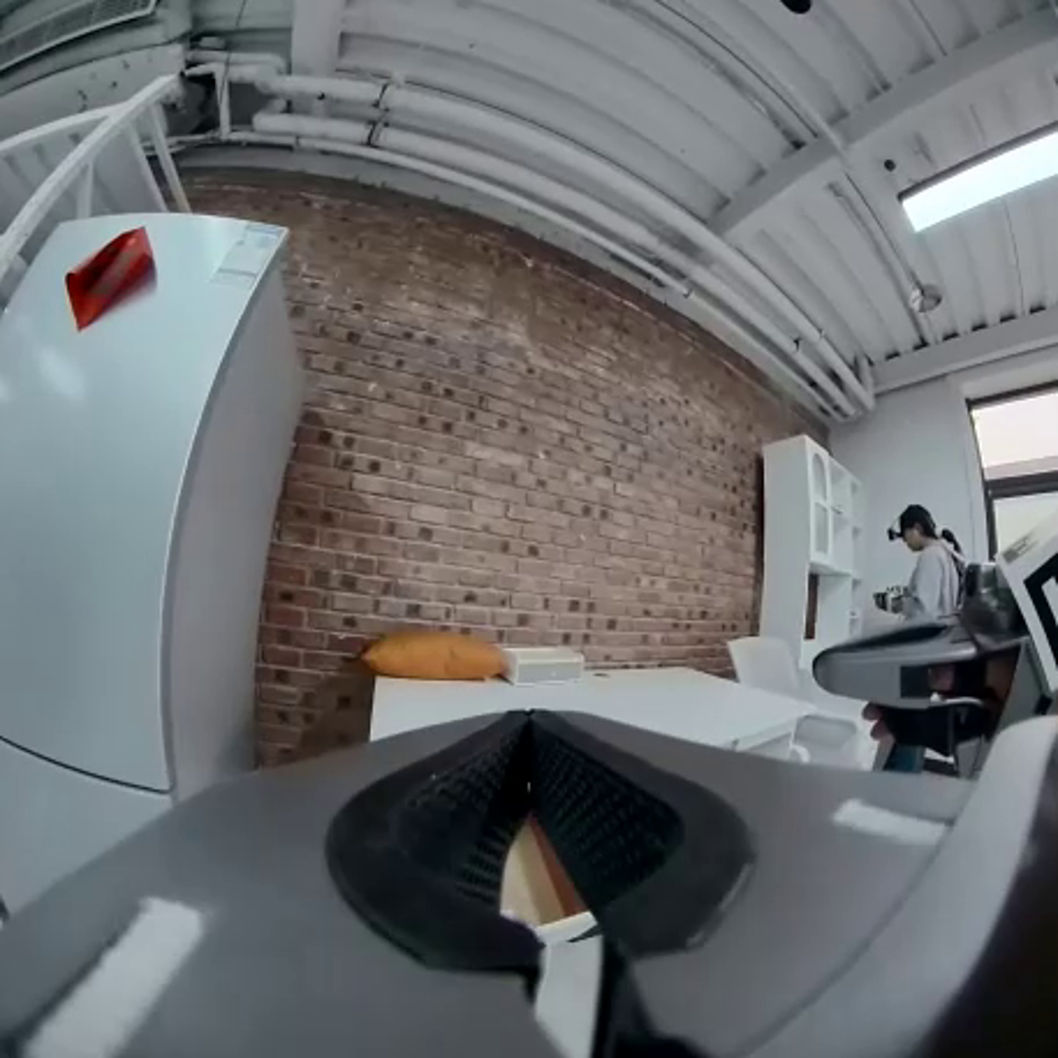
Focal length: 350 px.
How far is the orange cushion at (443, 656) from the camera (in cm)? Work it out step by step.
True size ~ 36.3 cm
Edge pixels: (364, 656), (501, 656)
Size in pixels = 501 - 364 = 137 px
Depth = focal length * true size / size in pixels = 350 * 36.3 / 137 = 92.7 cm
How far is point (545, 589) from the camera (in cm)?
123.5
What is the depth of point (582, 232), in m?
1.25
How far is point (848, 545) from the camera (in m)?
1.88
